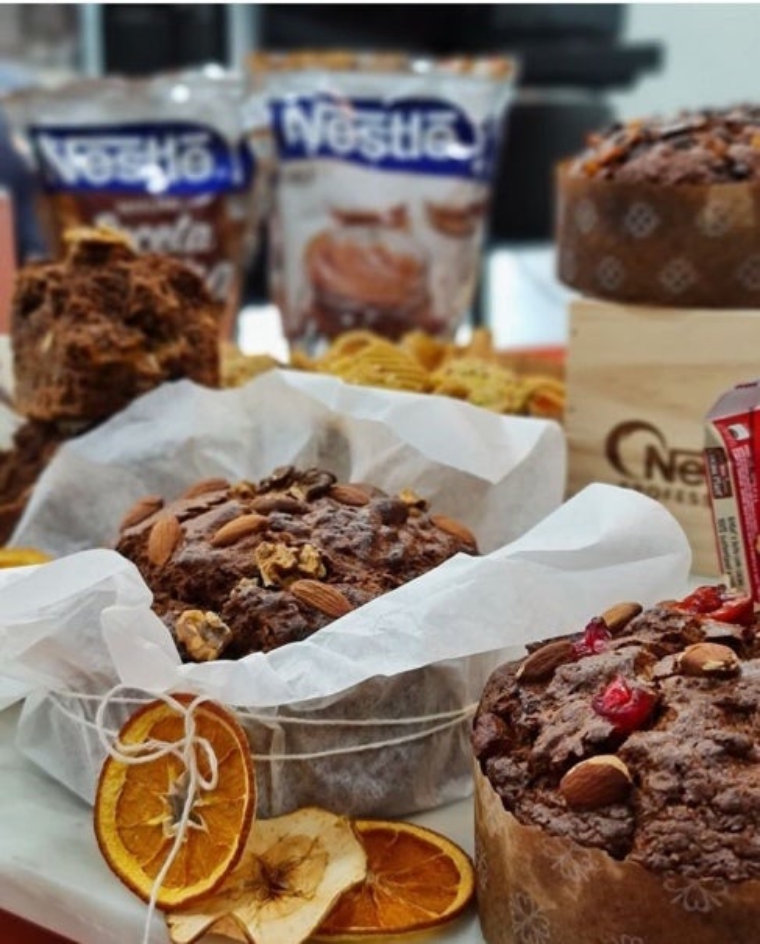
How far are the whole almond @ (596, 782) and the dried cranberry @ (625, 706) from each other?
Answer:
31 millimeters
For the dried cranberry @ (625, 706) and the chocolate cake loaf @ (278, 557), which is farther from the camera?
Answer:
the chocolate cake loaf
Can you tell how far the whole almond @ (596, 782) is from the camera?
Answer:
624 millimeters
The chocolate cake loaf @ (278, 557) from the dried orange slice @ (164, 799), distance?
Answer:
99 millimeters
